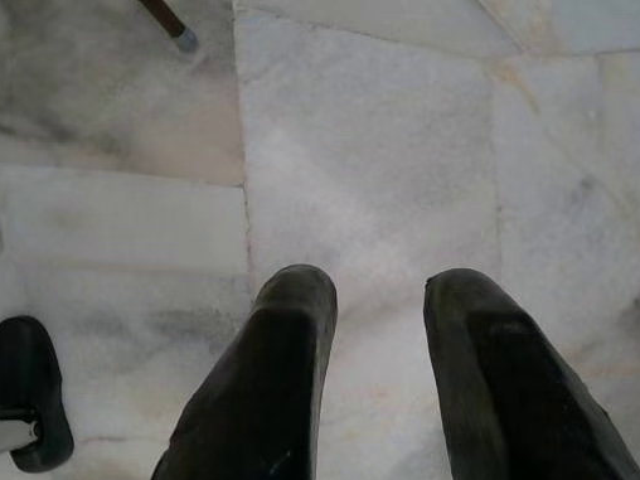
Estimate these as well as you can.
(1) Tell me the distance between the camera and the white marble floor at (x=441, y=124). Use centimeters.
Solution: 66.7
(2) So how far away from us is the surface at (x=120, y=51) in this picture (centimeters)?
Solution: 66.9
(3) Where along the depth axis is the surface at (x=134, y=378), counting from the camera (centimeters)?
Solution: 66.7
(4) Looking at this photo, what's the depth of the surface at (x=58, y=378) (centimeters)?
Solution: 66.5
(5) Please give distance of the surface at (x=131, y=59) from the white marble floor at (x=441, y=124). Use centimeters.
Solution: 41.0
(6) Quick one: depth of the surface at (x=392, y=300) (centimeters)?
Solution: 66.3
